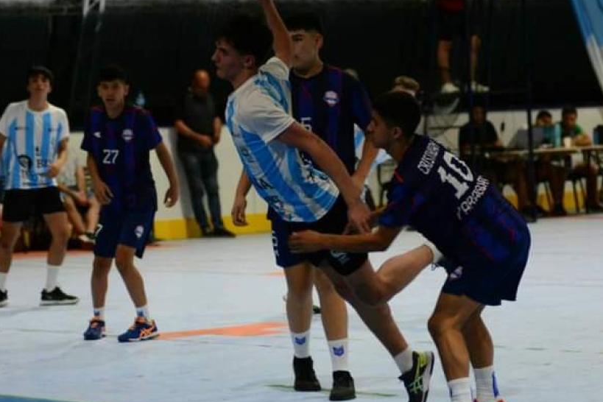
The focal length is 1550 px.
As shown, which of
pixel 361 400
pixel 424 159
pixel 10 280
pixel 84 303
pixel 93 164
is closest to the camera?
pixel 424 159

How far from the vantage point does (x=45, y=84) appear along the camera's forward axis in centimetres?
1327

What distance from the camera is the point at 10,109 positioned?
13.4m

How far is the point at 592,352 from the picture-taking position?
9.03 m

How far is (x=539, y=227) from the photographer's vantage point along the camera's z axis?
2142 centimetres

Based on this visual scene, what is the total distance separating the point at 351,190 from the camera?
270 inches

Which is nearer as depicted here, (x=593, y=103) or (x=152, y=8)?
(x=152, y=8)

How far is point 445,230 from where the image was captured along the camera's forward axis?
21.9 feet

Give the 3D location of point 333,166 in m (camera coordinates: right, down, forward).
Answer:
(0.14, -0.16, 6.93)

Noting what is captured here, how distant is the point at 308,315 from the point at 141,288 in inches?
99.6

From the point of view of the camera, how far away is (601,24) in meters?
25.4

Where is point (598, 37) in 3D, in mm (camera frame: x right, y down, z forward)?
(4906, -2690, 25493)

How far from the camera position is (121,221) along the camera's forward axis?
34.7ft

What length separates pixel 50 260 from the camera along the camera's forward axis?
1321 centimetres

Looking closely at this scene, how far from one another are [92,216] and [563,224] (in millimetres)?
6691

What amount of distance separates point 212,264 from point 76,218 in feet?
11.3

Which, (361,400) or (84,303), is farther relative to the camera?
(84,303)

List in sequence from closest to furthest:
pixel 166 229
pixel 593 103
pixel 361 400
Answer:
pixel 361 400 → pixel 166 229 → pixel 593 103

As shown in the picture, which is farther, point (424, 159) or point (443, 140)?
point (443, 140)

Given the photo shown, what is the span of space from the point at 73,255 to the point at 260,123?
39.8 feet

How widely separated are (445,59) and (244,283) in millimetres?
10330

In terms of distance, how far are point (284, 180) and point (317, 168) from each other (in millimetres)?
291

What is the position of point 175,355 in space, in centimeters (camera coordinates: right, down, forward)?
(-78, 96, 960)
